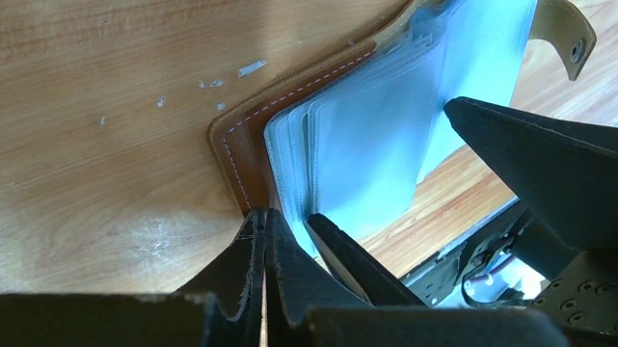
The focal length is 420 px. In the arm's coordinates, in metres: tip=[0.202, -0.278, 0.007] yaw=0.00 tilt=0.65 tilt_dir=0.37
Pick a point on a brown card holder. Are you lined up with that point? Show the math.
Brown card holder: pixel (562, 27)
Spot straight below the gripper: (256, 208)
Gap right in the image ≈ 0.145 m
Gap up in the image ≈ 0.046 m
Image right, in the arm's axes = (cos(yaw), sin(yaw)) = (cos(0.00), sin(0.00)) = (1.000, 0.000)
Image up, in the arm's axes = (-sin(yaw), cos(yaw)) = (0.000, 1.000)
Move = gap right × image right + gap up × image up = 0.145 × (1.000, 0.000) + 0.046 × (0.000, 1.000) = (0.145, 0.046) m
Goal = tip + move = (0.202, -0.278) + (0.145, 0.046) = (0.347, -0.232) m
Length of the move = √(0.145² + 0.046²) = 0.152 m
Lined up (within 0.02 m)? 0.152 ≥ 0.02, so no
